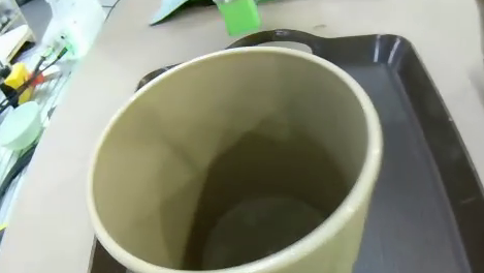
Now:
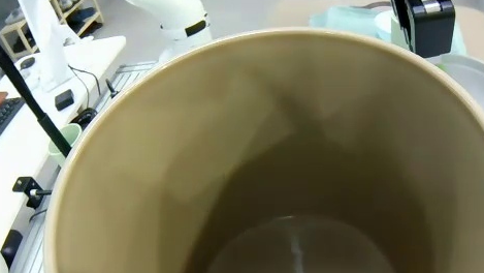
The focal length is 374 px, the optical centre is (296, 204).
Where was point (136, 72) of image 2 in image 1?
[35, 53]
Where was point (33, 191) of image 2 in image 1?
out of view
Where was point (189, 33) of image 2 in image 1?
out of view
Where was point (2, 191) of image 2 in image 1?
out of view
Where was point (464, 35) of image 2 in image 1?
out of view
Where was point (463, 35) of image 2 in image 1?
out of view
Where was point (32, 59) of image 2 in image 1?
out of view
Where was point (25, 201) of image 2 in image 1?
out of view
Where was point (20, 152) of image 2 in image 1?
out of view
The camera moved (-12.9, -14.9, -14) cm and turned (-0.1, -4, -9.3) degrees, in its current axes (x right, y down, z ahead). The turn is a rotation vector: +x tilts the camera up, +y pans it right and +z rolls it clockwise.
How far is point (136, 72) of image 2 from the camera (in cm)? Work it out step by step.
In image 1: (35, 53)
Lens distortion: too large to triangulate
Depth by eye ≈ 101.3 cm
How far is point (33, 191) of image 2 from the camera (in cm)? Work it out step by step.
In image 1: out of view, so can't triangulate
Depth by eye ≈ 73.8 cm
